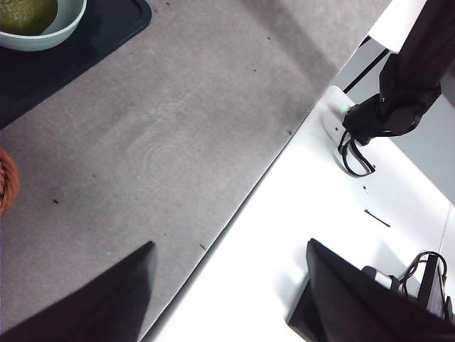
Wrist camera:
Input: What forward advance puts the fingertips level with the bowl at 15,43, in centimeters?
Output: 22.9 centimeters.
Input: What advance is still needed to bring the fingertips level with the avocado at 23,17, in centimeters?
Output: 24.6 centimeters.
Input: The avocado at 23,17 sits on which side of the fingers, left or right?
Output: Left.
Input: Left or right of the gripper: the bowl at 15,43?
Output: Left.
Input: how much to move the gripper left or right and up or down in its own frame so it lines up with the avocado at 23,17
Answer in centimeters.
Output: Left by 20.8 centimeters, up by 10.2 centimeters.
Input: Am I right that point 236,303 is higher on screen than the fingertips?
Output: No.
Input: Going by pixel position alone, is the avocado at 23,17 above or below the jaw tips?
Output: Above.
